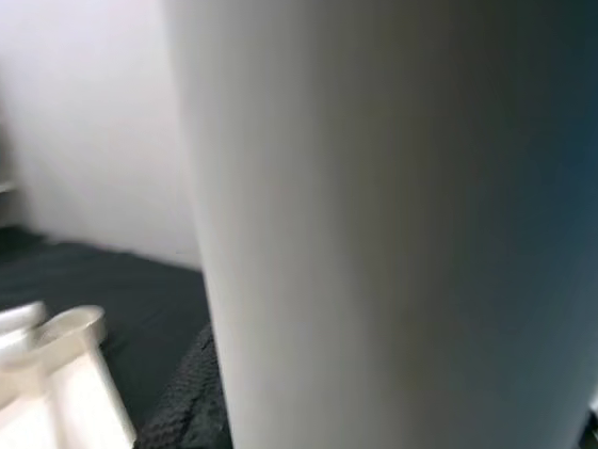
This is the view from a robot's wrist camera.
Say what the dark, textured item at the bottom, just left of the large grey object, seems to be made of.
Woven fabric or webbing

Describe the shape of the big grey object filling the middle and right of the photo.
It looks like a broad, rounded column with smooth sides.

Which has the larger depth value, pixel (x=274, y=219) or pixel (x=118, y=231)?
pixel (x=118, y=231)

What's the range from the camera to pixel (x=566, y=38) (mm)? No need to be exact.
36

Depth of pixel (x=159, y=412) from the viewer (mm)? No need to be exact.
72

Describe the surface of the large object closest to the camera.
Smooth and plain, with soft shading

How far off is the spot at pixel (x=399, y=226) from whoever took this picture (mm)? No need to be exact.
45

